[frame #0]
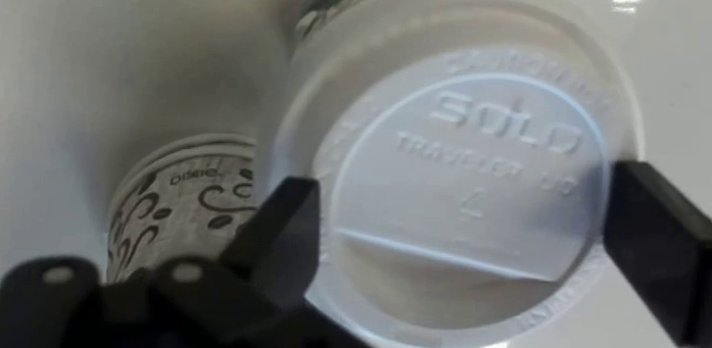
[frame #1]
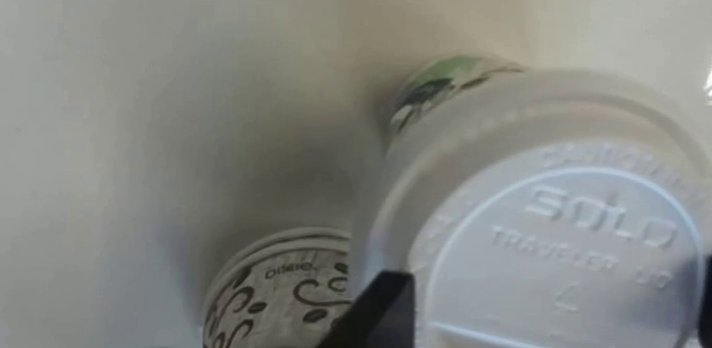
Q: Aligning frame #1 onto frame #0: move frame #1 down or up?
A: up
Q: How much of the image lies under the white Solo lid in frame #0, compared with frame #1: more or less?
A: more
